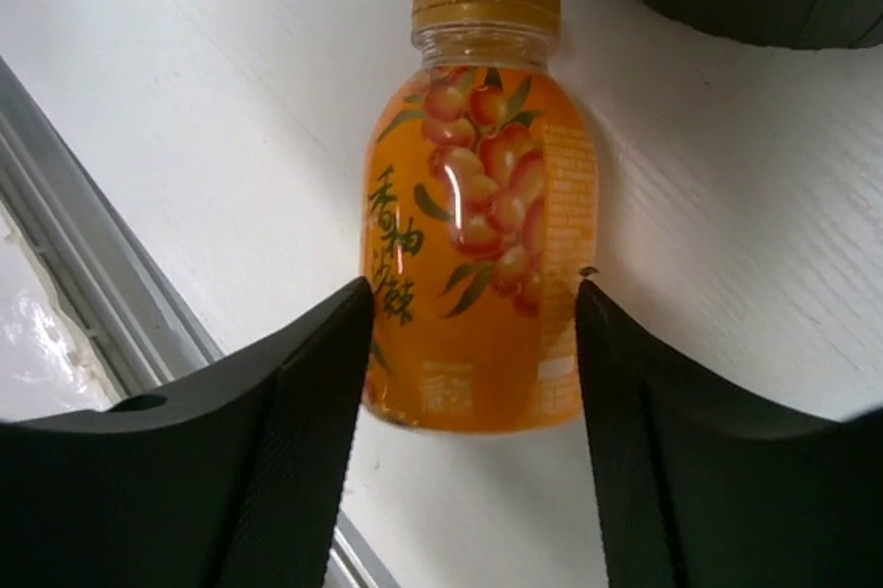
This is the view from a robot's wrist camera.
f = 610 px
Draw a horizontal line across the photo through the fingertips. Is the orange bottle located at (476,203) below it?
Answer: Nope
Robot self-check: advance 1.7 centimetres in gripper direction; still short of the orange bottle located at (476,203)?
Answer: Nope
